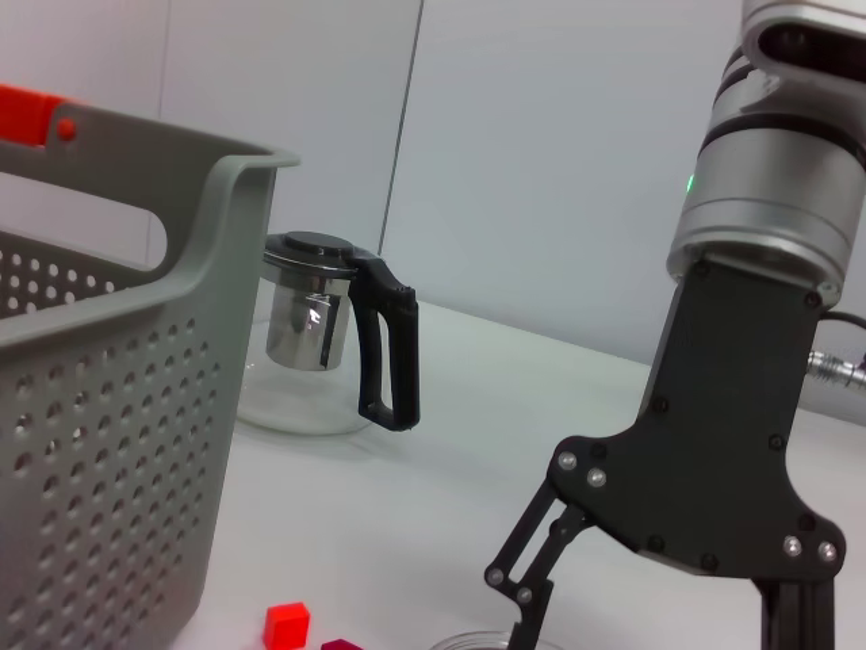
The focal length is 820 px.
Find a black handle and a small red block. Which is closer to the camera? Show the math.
Black handle: pixel (376, 294), depth ~ 51.1 cm
Small red block: pixel (287, 626), depth ~ 33.7 cm
Compare the depths: 33.7 < 51.1
Closer: small red block
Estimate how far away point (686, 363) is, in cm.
27.8
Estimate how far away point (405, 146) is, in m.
0.935
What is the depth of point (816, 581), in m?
0.260
